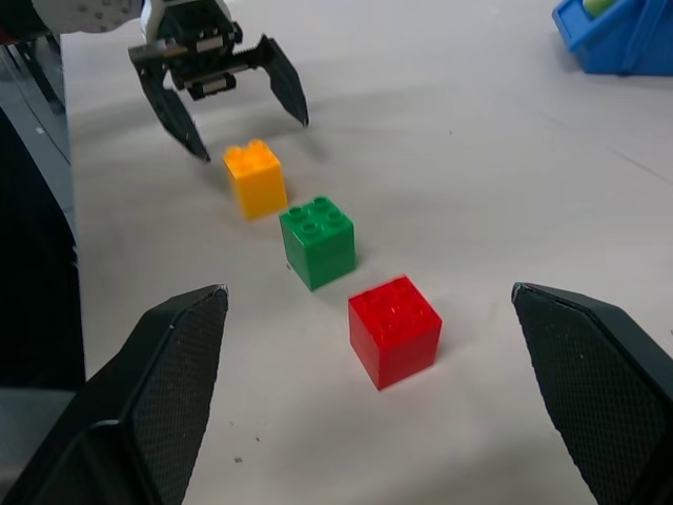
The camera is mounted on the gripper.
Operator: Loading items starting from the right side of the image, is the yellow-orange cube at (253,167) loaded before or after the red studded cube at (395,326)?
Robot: after
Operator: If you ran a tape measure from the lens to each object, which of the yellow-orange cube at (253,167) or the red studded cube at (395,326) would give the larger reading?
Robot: the yellow-orange cube
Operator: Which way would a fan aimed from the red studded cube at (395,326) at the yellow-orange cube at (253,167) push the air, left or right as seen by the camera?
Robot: left
